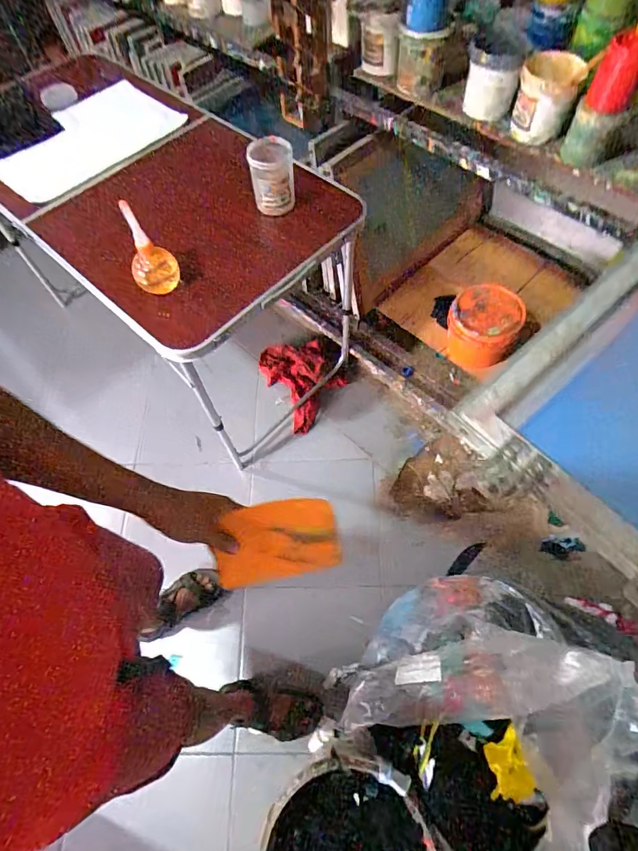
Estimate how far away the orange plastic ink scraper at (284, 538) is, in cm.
51.7
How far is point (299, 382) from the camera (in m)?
1.526
